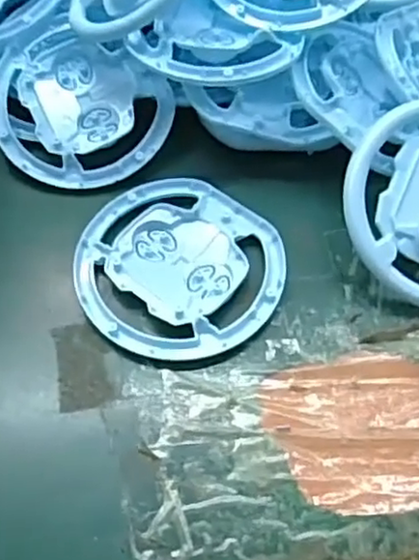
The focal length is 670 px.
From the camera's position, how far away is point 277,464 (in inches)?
11.63

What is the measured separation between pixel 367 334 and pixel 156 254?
0.112 metres

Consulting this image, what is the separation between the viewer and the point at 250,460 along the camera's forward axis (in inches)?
11.65

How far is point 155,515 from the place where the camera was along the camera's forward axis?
0.284m

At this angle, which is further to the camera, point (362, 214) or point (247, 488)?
point (362, 214)

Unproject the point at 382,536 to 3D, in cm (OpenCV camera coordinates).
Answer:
(7.1, 10.5, 28.1)

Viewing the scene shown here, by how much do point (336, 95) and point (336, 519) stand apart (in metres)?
0.209

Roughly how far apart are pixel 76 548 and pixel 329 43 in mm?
295

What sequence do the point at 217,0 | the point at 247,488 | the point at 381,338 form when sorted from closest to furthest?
the point at 247,488 < the point at 381,338 < the point at 217,0

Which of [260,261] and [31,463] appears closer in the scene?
[31,463]

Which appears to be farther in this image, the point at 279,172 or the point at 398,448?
the point at 279,172

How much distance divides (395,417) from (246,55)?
19.5 centimetres

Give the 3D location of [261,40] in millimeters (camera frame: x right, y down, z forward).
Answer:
(27, -125, 350)

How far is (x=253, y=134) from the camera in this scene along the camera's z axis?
369 millimetres

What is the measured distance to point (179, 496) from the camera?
0.946 ft

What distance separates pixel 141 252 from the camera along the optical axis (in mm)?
348

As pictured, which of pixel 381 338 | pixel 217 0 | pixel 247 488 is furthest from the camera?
pixel 217 0

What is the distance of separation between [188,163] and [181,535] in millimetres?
201

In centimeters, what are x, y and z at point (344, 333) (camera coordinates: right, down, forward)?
(6.5, 2.6, 32.9)

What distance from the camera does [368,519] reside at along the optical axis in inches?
11.19

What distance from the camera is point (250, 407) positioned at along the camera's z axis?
309 mm

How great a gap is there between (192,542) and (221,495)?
2.3cm

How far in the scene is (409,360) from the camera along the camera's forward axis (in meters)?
0.324
